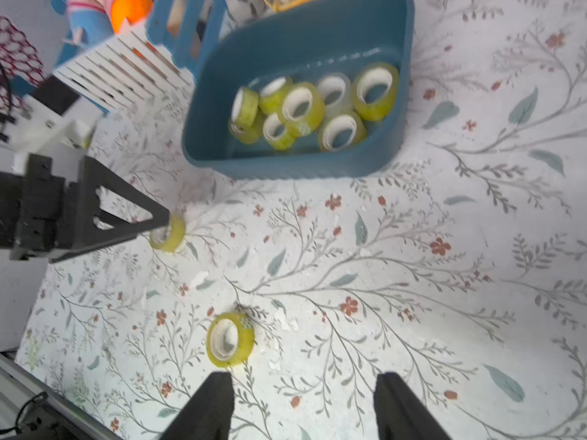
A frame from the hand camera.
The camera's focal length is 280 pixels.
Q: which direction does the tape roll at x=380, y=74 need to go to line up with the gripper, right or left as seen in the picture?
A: Left.
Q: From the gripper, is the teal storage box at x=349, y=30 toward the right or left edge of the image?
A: Right.
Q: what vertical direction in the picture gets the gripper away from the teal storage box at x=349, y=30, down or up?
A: Down.
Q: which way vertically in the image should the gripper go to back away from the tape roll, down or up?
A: Down.
